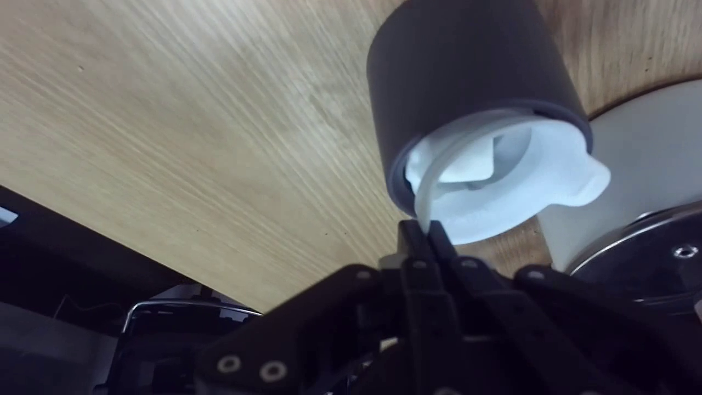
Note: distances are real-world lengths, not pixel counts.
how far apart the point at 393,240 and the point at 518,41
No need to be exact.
approx 26 centimeters

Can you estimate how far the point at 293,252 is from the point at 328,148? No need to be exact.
About 16 centimeters apart.

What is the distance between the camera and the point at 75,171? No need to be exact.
30 centimeters.

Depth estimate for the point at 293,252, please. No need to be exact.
Approximately 41 centimeters.

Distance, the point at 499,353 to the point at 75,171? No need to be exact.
Roughly 32 centimeters.

